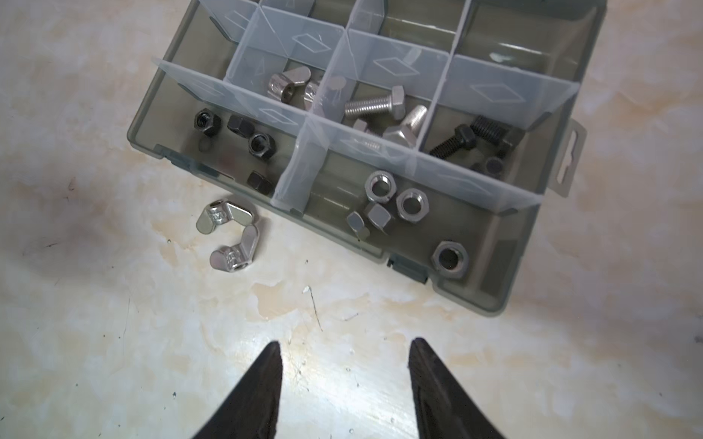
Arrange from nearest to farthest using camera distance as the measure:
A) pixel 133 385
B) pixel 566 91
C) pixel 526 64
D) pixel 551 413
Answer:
1. pixel 566 91
2. pixel 551 413
3. pixel 526 64
4. pixel 133 385

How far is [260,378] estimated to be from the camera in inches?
2.96

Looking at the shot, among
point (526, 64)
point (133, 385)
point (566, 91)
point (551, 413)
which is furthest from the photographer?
point (133, 385)

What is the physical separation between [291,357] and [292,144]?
169 millimetres

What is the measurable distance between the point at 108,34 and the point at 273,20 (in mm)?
254

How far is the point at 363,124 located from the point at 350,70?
0.141ft

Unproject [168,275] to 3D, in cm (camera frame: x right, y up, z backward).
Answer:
(-17.1, -4.8, -23.5)

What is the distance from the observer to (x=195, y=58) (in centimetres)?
22.6

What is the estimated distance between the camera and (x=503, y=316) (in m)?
0.185

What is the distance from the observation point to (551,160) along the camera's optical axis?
0.150 m

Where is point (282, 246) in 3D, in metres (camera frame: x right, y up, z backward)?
(-0.060, -0.021, -0.219)

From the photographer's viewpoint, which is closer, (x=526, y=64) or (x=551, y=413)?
(x=551, y=413)

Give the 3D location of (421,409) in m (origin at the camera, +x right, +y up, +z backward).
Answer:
(0.023, -0.059, -0.087)

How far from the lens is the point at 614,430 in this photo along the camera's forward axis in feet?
0.548

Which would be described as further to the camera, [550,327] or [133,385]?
[133,385]

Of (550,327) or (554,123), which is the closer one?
(554,123)

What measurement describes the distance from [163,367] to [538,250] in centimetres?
32.1

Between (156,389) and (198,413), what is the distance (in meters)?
0.045

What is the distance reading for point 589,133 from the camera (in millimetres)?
191

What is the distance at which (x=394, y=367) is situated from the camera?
193mm

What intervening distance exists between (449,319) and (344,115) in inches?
6.99

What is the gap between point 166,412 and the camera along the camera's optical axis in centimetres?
21.8

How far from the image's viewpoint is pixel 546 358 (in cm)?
17.8
